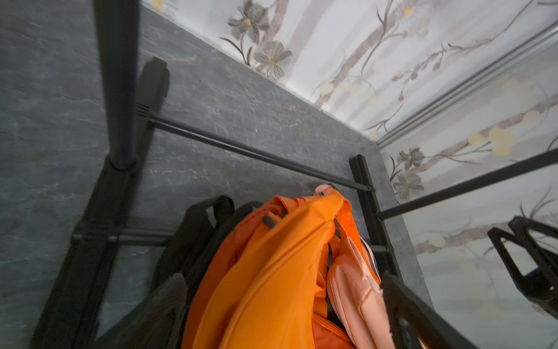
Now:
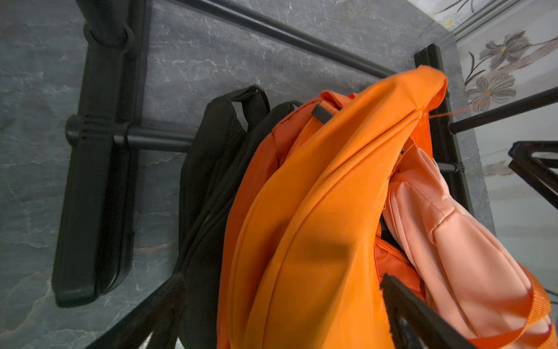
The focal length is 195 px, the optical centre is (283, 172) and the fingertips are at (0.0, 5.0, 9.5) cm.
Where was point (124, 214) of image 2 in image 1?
[101, 305]
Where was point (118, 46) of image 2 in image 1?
[127, 169]
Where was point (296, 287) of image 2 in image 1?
out of view
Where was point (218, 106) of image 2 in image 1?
[195, 211]
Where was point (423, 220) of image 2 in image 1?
[354, 298]
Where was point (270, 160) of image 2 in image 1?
[230, 255]
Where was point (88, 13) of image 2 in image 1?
[112, 148]
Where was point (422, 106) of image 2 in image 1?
[329, 218]
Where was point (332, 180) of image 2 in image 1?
[267, 274]
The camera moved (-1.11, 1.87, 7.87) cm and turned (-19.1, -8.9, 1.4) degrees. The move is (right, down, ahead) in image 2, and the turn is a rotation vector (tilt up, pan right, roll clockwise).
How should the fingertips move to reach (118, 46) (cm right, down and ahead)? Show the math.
In image 1: (127, 169)
Lens distortion: small, but non-square pixels can throw off triangulation
Estimated depth ≈ 15.5 cm
Right of the camera ≈ -13.2 cm
Down from the camera ≈ -9.4 cm
Offset = (right, down, depth) - fingertips = (-13.2, -9.4, 15.5) - (0.0, 5.0, 9.5) = (-13.2, -14.4, 6.0) cm
If I closed now, would that point be between the fingertips? no
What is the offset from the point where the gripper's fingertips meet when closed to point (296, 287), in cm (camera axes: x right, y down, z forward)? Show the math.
In image 1: out of view, so can't triangulate
Estimated depth ≈ 9.8 cm
Right of the camera ≈ 0.6 cm
Down from the camera ≈ 5.4 cm
Offset = (right, down, depth) - fingertips = (0.6, 5.4, 9.8) - (0.0, 5.0, 9.5) = (0.6, 0.4, 0.3) cm
If I closed now, would that point be between the fingertips? yes
